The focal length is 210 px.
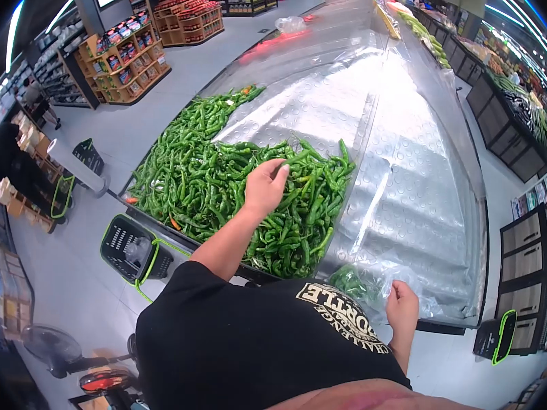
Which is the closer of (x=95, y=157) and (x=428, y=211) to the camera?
(x=428, y=211)

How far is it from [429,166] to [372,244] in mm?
306

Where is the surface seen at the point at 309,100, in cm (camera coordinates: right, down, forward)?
(10.6, -31.0, 56.2)

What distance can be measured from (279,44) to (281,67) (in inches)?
14.73

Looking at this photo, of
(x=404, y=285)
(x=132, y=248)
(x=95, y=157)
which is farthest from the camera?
(x=95, y=157)

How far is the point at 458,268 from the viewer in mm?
495

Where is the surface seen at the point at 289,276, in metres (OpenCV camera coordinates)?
(0.043, 0.198, 0.555)

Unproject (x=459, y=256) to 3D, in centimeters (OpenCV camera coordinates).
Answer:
(63.5, 17.9, 49.4)

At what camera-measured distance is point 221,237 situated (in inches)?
16.64

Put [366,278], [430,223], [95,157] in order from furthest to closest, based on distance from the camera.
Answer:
[95,157] > [430,223] > [366,278]

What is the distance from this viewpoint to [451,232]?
1.645 feet

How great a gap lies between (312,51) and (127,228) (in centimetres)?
168.2

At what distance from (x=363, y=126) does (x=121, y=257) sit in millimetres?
1742

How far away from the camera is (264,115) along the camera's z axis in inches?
23.18

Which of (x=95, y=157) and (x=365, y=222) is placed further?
(x=95, y=157)

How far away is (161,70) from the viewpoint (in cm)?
238.6

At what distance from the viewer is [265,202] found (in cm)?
44.0

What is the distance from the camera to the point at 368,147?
1.780 ft

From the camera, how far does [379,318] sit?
1.519ft

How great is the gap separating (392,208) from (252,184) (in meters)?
0.405

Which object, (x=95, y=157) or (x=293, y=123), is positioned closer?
(x=293, y=123)

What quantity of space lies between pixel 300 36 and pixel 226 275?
1.180 meters

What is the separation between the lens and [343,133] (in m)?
0.554
